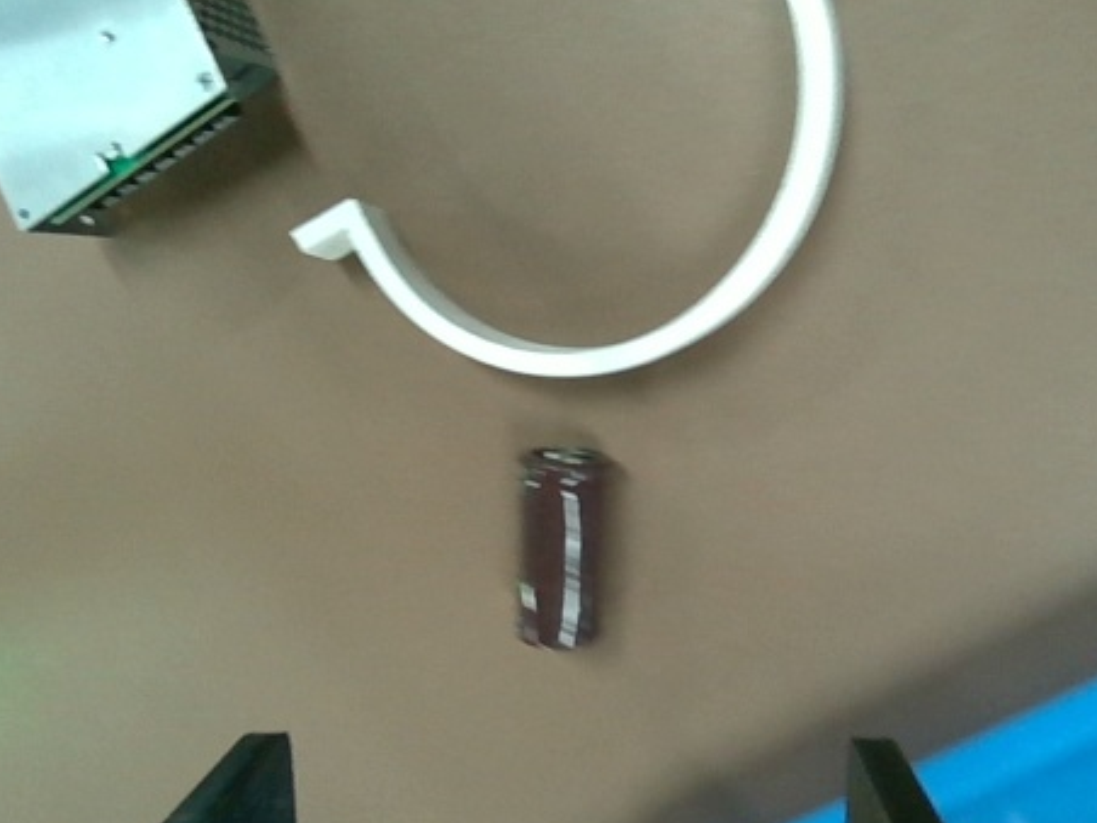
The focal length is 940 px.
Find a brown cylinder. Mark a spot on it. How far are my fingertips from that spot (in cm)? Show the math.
Where the fingertips would meet: at (570, 788), depth ≈ 16.4 cm
Brown cylinder: at (566, 547), depth ≈ 30.1 cm
Ahead = object depth - fingertip depth = 30.1 - 16.4 = 13.7 cm
Right of the fingertips ≈ -1.0 cm
Down from the fingertips ≈ -2.6 cm
Distance = sqrt(ahead^2 + right^2 + down^2) = sqrt(13.7^2 + (-1.0)^2 + (-2.6)^2) = 14.0 cm
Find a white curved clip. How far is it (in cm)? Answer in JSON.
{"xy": [724, 302], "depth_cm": 27.4}
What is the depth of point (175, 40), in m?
0.294
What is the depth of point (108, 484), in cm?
37.6
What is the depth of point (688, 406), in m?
0.307
